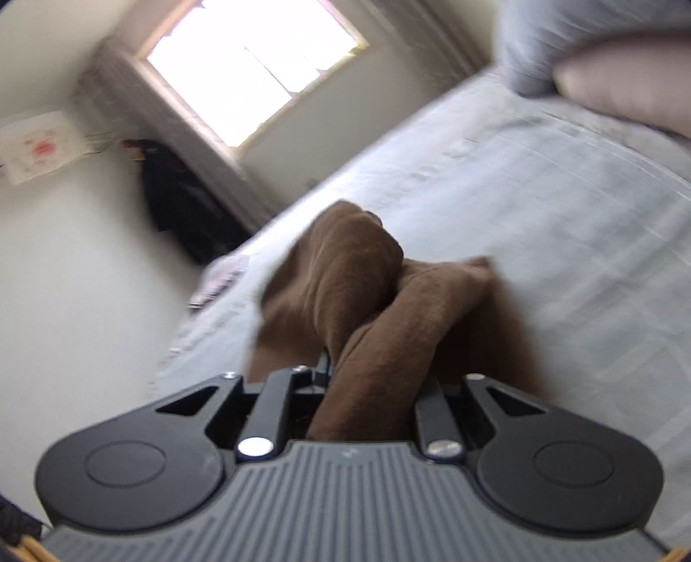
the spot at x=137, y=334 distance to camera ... 5 feet
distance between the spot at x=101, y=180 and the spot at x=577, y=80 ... 9 feet
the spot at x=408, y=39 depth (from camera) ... 6 feet
